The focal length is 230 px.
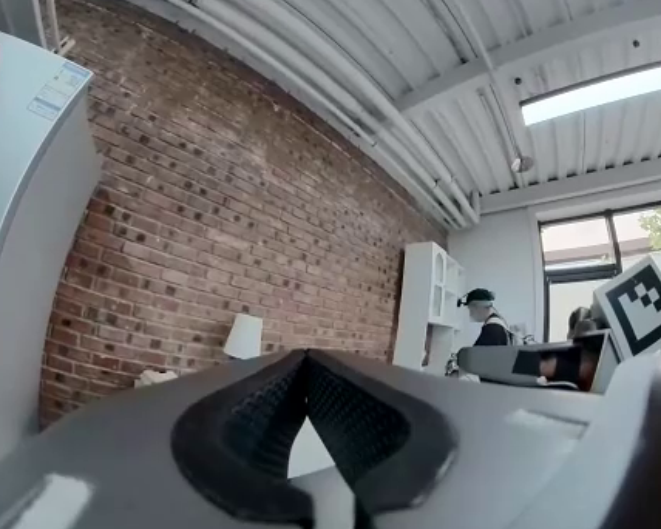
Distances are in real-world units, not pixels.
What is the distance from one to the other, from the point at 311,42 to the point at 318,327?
1.672m

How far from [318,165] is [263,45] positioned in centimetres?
82.9

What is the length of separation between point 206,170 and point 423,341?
186.6cm

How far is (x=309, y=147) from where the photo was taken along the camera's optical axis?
142.4 cm

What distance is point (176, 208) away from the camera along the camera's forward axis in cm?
86.8

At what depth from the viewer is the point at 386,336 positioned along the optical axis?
6.373ft

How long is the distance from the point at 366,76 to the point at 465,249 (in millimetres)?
2490

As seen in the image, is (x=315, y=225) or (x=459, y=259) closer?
(x=315, y=225)

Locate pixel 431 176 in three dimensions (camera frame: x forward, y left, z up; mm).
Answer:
(2122, -1016, 850)

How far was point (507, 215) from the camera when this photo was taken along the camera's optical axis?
2.683 meters

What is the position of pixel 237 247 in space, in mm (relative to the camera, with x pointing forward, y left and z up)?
(1071, 455, 79)

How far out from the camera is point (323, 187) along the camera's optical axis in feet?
4.914

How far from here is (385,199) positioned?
2.025 meters

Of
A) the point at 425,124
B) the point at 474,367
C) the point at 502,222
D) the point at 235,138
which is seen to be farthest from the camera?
the point at 502,222

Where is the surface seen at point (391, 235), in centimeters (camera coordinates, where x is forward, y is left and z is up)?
(204.8, -54.8, 25.7)

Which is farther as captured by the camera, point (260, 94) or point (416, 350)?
point (416, 350)

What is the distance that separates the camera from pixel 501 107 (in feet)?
4.996

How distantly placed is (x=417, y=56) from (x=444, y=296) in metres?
1.949

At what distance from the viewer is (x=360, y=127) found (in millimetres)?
1589

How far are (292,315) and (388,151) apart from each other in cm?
154.9

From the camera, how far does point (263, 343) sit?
115.8 cm

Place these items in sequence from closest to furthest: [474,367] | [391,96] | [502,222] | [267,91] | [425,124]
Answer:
[474,367] < [267,91] < [391,96] < [425,124] < [502,222]
